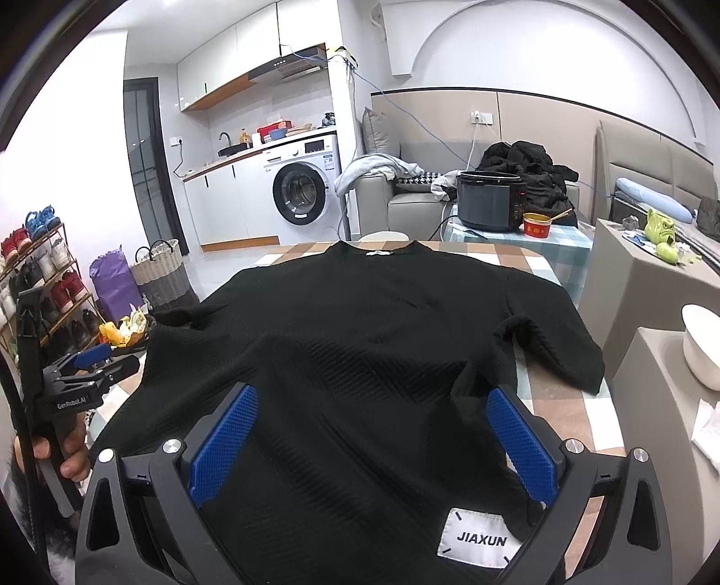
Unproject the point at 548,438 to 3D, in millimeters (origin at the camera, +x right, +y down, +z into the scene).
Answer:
(58, 41, 70)

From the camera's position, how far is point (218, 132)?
2.742 meters

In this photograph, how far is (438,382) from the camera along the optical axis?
27.3 cm

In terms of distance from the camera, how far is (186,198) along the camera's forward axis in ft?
8.964

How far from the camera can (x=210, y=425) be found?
0.080 meters

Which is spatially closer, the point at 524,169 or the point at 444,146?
the point at 524,169

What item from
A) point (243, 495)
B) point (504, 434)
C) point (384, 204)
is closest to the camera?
point (504, 434)

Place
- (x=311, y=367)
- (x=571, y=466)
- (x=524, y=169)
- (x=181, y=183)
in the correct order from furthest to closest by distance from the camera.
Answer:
1. (x=181, y=183)
2. (x=524, y=169)
3. (x=311, y=367)
4. (x=571, y=466)

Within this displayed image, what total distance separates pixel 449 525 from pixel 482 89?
3.192 m

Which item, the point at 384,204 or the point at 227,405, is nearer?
the point at 227,405

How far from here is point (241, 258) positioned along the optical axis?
248.4 centimetres

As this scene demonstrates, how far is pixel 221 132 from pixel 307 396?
13.121 ft

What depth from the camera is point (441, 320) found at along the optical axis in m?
0.393

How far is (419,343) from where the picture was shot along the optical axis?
354 mm

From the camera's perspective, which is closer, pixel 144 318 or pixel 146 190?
pixel 144 318

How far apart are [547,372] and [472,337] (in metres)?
0.111

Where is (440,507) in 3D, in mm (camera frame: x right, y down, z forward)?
(53, 149, 169)

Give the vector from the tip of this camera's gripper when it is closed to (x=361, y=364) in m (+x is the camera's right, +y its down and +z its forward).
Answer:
(-0.011, 0.020, 0.167)

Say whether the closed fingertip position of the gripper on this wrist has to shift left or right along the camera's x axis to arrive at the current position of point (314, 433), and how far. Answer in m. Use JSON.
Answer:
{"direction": "left", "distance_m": 0.053}

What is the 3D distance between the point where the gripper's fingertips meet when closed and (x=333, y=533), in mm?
131

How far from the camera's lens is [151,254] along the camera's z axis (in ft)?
4.364

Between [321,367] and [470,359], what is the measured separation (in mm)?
166

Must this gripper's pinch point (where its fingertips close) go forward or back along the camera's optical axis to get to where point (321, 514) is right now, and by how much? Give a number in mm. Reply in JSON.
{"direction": "forward", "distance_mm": 39}

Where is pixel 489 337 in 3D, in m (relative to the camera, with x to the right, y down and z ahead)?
(0.144, 0.031, 0.313)

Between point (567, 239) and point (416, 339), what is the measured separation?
1.020 metres

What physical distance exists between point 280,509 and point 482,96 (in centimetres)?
320.1

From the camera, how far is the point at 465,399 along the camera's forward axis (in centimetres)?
23.4
